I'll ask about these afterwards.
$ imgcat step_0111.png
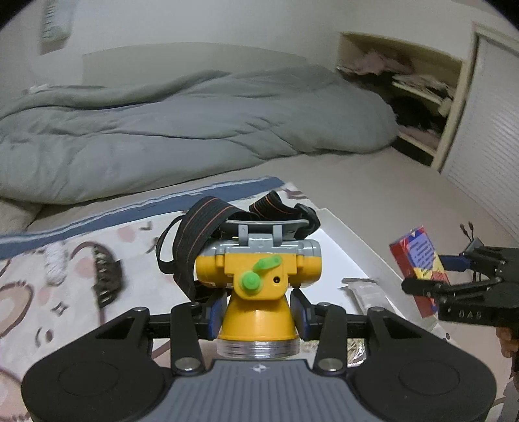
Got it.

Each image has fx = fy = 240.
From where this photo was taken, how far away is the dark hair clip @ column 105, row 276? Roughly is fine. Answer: 307 millimeters
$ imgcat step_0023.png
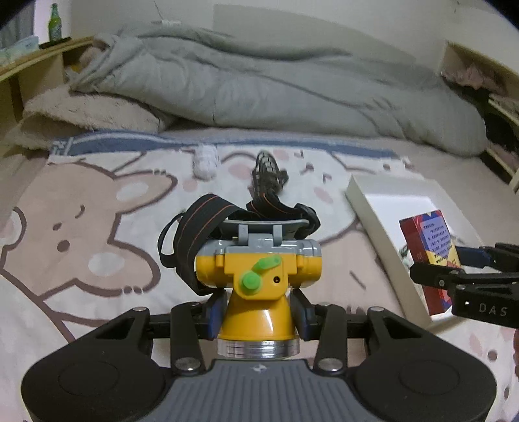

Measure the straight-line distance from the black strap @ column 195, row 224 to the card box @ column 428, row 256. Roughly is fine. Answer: 189 millimeters
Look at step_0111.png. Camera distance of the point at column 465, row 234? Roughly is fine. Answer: 602 millimeters
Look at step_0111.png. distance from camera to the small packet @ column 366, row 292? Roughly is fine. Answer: 362 millimeters
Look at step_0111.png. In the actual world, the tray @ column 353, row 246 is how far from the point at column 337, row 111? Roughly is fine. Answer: 715 millimeters
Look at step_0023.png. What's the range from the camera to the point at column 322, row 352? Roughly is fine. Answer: 67 millimeters
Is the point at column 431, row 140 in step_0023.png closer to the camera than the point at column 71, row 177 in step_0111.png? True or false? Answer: false
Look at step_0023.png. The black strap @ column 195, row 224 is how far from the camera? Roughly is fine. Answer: 133 millimeters
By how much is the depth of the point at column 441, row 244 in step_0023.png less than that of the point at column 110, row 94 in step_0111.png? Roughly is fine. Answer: 432 millimeters
